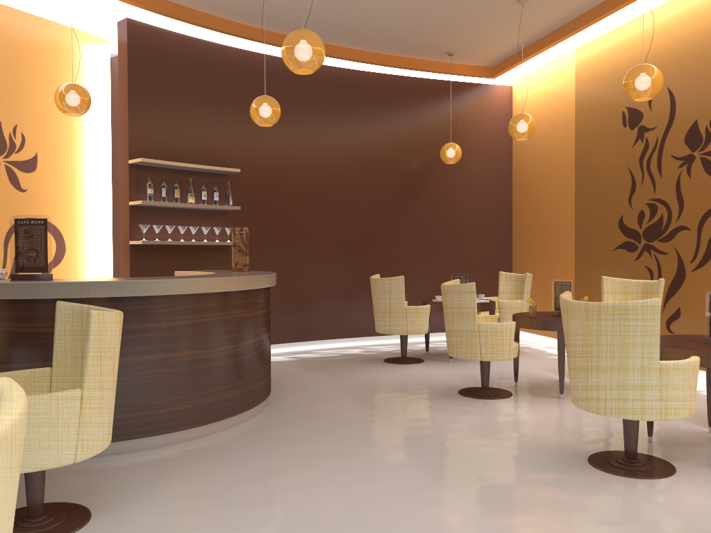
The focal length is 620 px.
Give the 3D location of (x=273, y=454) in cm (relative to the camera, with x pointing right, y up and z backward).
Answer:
(-51, -118, -387)

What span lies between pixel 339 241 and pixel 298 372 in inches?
93.8

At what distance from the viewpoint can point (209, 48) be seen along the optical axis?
732 centimetres

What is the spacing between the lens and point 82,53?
6980 mm

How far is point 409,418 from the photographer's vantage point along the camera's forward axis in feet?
15.4

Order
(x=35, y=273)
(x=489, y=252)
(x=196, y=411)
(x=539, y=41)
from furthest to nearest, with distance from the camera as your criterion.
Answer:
(x=489, y=252), (x=539, y=41), (x=196, y=411), (x=35, y=273)

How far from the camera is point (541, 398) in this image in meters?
5.35

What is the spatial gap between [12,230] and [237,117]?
161 inches

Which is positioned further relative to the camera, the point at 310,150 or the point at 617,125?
the point at 310,150

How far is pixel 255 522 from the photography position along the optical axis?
2.88 metres

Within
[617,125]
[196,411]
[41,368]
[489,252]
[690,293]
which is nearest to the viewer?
[41,368]

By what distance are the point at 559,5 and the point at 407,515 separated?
598 cm

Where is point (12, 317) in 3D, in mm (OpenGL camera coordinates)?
(-2053, -306, -3690)

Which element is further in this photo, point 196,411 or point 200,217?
point 200,217

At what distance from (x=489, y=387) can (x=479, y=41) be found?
4615mm

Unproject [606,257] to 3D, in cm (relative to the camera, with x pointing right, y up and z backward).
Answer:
(300, 11, -736)

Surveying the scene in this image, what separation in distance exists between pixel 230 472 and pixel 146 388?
84 centimetres

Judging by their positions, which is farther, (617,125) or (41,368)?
(617,125)

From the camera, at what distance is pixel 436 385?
19.3 ft

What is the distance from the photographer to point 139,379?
12.8 feet

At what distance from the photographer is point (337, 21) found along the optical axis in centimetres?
724

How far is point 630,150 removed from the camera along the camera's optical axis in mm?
6948

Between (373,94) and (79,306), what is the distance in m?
6.22
